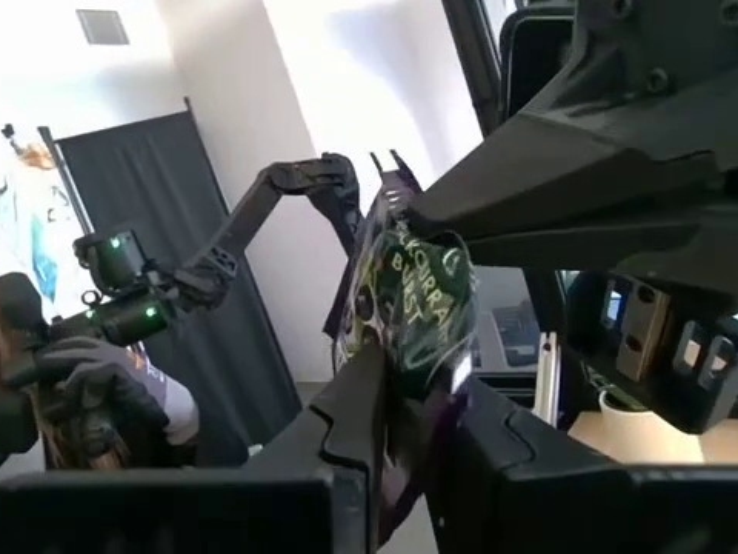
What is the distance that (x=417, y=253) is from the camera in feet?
0.31

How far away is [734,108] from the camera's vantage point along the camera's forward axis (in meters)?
0.09

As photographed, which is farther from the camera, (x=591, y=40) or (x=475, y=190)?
(x=591, y=40)

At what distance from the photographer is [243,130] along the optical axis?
108.42 inches

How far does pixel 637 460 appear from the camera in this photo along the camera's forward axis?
0.51 metres

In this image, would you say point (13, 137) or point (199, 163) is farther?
point (199, 163)

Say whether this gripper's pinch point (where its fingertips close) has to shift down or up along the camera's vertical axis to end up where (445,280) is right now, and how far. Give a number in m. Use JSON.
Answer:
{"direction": "up", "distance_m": 0.018}

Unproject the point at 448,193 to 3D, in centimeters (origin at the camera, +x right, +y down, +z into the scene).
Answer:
(1.6, -1.7, 10.4)

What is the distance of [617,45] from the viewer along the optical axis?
0.12 metres

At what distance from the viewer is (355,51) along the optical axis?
263.4cm

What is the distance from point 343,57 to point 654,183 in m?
2.79

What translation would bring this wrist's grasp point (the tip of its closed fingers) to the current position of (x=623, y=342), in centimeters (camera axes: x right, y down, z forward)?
(8.1, 0.4, 6.6)

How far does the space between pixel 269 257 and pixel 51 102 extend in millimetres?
1278

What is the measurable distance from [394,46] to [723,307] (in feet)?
9.02

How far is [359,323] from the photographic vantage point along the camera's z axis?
11.0cm

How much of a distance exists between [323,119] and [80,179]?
120.6 centimetres

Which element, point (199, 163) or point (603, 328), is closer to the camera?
point (603, 328)

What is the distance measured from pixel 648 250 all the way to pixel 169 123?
291.9 cm

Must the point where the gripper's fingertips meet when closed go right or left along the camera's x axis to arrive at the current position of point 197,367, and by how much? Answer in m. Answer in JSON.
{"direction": "left", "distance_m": 0.771}

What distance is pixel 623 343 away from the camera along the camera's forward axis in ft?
0.57

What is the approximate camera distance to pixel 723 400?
16.1 centimetres

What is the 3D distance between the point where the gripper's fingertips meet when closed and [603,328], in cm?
10.9

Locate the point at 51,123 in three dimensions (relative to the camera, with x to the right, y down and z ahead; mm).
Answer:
(-1482, -714, 2268)

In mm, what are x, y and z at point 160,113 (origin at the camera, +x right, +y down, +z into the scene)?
(-1159, -910, 2730)

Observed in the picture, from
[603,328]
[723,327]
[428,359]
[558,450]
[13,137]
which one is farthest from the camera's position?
[13,137]

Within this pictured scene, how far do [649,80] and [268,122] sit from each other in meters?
2.73

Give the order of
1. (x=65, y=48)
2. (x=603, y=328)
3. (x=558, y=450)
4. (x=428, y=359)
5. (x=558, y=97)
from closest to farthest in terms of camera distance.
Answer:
(x=558, y=450) < (x=428, y=359) < (x=558, y=97) < (x=603, y=328) < (x=65, y=48)
